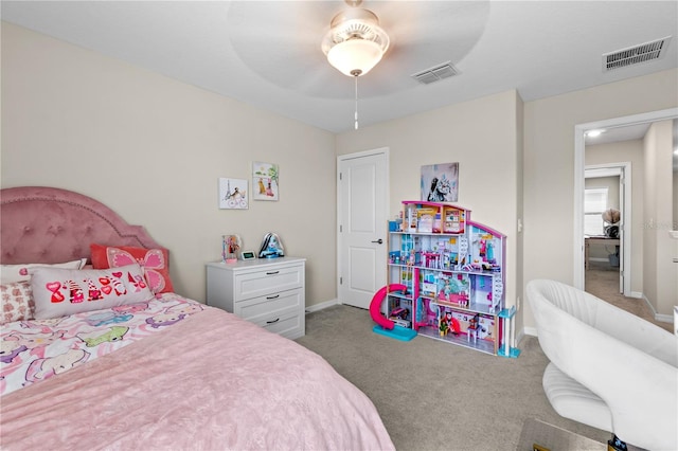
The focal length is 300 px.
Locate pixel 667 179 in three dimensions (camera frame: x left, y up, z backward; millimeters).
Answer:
(-3260, 457, -2957)

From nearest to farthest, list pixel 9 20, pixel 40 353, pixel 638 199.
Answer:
pixel 40 353 → pixel 9 20 → pixel 638 199

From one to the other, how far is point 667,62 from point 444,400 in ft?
10.8

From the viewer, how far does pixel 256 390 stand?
1.03m

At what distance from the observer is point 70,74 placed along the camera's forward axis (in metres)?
2.21

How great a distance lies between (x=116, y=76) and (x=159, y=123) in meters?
0.44

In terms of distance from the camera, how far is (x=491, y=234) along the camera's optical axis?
312 cm

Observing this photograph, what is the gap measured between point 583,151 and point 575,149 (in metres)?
0.08

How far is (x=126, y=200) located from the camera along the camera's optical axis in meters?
2.49

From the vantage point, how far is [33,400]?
0.94 metres

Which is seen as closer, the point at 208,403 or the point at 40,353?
the point at 208,403

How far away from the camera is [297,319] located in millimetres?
3186

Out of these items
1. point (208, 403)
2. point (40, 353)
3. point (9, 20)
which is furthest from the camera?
point (9, 20)

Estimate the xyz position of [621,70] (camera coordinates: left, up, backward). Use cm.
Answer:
(-247, 136, -261)

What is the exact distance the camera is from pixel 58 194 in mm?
2121

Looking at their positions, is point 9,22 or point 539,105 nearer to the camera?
point 9,22

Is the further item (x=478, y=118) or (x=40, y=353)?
(x=478, y=118)

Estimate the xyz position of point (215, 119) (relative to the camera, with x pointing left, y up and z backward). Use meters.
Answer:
(1.27, 1.10, -3.08)

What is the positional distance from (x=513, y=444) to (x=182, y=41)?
3.38m

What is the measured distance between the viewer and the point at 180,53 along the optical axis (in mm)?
2340

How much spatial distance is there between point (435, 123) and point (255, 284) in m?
2.70

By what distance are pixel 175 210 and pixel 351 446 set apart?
2.49m

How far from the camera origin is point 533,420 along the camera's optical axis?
183 centimetres
